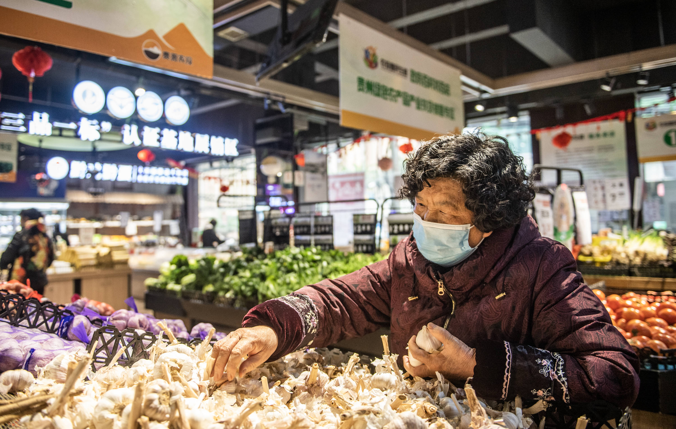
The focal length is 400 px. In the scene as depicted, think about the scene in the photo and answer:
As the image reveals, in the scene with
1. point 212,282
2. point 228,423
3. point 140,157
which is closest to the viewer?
point 228,423

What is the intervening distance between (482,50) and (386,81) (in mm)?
4480

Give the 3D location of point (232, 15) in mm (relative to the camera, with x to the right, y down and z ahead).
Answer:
(-899, -1686, 3391)

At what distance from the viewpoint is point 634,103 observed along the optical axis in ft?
24.7

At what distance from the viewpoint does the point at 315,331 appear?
4.67 ft

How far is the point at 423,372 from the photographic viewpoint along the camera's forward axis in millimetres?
1104

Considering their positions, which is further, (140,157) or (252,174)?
(252,174)

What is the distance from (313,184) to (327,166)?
3.11ft

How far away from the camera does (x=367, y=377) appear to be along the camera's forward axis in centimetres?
115

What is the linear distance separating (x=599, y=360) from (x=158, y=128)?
646 cm

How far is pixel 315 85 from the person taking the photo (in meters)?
8.39

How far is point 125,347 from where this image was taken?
113 cm

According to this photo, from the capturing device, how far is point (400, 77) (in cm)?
361

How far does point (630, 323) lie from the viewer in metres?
2.07

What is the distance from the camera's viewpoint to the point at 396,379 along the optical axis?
1.07 meters

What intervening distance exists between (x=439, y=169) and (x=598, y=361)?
2.22ft

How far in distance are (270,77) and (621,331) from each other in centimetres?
516

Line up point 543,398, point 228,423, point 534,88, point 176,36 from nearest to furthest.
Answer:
point 228,423
point 543,398
point 176,36
point 534,88

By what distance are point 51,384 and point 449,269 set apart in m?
1.21

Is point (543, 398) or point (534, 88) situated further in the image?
point (534, 88)

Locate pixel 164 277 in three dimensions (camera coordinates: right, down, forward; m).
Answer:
(-1.83, 0.66, 4.21)

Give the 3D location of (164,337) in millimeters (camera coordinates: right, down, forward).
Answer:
(-706, 500, 1624)

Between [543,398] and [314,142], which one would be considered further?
[314,142]
